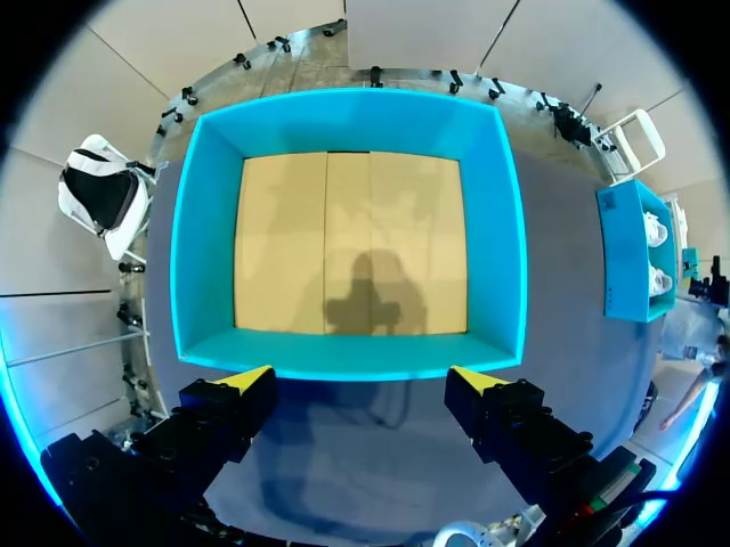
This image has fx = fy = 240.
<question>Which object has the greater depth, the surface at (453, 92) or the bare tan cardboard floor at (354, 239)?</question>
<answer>The surface at (453, 92) is farther.</answer>
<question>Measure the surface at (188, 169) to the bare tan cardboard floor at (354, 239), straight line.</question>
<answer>The distance is about 9.6 inches.</answer>
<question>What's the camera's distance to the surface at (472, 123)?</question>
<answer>I'd say 9.3 inches.</answer>
